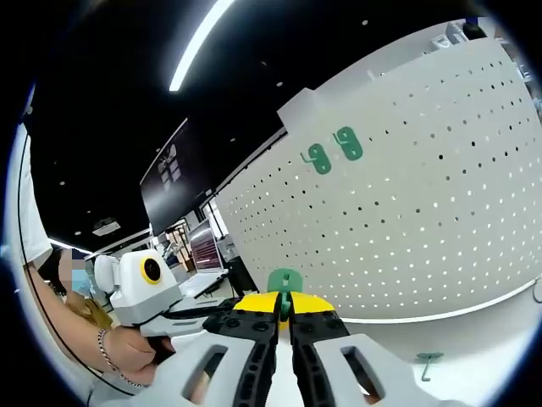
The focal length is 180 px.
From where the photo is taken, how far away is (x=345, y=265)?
273 millimetres

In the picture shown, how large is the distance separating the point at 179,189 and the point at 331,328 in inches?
31.02

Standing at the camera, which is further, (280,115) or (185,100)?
(280,115)

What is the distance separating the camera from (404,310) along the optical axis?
0.214 meters

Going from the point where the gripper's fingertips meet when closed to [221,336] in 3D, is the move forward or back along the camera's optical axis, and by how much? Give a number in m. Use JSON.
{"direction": "back", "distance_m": 0.074}

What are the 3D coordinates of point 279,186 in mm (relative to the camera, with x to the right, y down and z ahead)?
(-1, -37, 311)

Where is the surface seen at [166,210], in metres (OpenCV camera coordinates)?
(-0.572, 0.011, 0.769)

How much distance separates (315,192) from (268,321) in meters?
0.221

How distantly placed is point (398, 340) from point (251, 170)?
419 mm

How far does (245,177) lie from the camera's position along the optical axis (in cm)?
36.5

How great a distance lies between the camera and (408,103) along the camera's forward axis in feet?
0.459

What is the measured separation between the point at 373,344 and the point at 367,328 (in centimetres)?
30.5

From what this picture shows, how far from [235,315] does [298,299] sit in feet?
0.135

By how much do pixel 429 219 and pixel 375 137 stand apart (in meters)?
0.123

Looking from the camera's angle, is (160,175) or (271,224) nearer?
(271,224)

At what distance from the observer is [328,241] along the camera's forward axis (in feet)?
0.921

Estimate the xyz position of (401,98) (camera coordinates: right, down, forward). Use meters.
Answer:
(0.141, -0.127, 0.143)

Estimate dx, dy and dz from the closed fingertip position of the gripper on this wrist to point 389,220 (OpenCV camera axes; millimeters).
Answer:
(132, -39, 76)

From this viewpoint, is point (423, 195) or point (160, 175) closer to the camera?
point (423, 195)

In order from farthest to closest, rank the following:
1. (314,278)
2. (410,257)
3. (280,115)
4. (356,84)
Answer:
(280,115), (356,84), (314,278), (410,257)

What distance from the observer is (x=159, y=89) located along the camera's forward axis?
150.5cm

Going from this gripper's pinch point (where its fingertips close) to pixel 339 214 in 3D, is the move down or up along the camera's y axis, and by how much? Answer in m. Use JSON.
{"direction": "up", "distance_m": 0.046}

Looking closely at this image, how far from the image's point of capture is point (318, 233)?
0.945 ft

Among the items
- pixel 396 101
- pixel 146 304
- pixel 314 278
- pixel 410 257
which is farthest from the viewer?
pixel 314 278

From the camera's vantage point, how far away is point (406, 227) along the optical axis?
0.190 m

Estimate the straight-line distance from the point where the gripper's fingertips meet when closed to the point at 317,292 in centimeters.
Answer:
24.8

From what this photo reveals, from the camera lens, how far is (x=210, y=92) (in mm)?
2089
